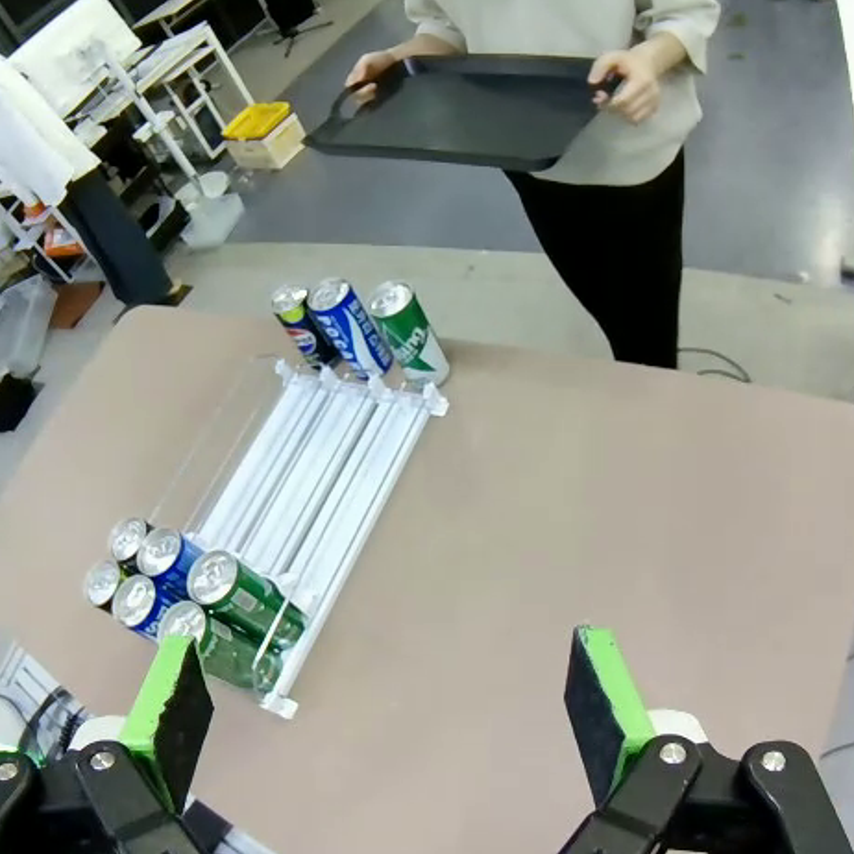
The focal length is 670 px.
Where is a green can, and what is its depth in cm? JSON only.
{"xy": [235, 594], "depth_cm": 55.3}
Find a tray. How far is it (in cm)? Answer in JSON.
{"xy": [542, 113], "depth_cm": 72.6}
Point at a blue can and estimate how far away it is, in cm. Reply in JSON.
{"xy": [169, 555], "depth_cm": 59.1}
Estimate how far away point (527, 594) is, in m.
0.60
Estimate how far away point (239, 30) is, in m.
4.54
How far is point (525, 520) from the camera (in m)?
0.64
